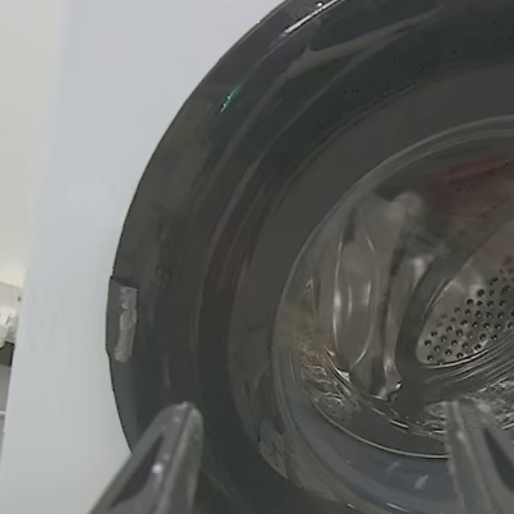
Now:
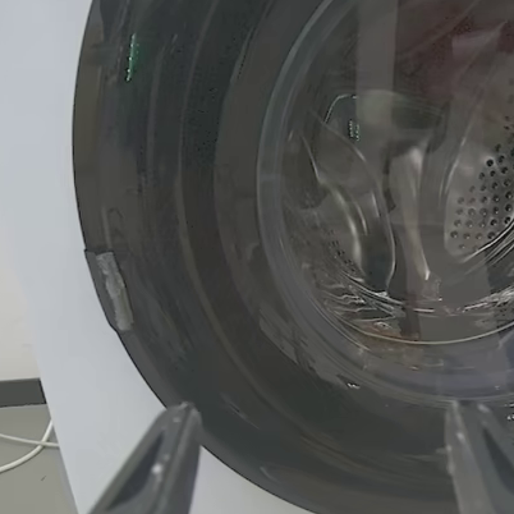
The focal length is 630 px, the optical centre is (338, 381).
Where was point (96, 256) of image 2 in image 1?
[121, 287]
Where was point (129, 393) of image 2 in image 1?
[96, 420]
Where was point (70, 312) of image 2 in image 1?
[68, 322]
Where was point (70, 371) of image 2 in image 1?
[44, 374]
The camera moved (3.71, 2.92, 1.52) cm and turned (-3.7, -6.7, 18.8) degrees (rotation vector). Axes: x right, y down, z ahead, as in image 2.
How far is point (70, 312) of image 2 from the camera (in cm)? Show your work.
In image 1: (68, 322)
Lens distortion: small
With the camera's turn undone = (68, 322) rotated by (3.7, 6.7, -18.8) degrees = (139, 360)
Shift in x = 139 − 70 = 69 px
Pixels from centre = 139 − 338 = -199 px
Depth = (focal length × move right − pixels from centre × move ahead) / shift = (630 × 3.71 − (-199) × 1.52) / 69 = (2337.3 − (-302.48)) / 69 = 2639.78 / 69 = 38.3 cm
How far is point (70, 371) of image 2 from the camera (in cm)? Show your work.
In image 1: (44, 374)
Lens distortion: small
With the camera's turn undone = (44, 374) rotated by (3.7, 6.7, -18.8) degrees = (135, 414)
Shift in x = 135 − 70 = 65 px
Pixels from centre = 135 − 338 = -203 px
Depth = (focal length × move right − pixels from centre × move ahead) / shift = (630 × 3.71 − (-203) × 1.52) / 65 = (2337.3 − (-308.56)) / 65 = 2645.86 / 65 = 40.7 cm
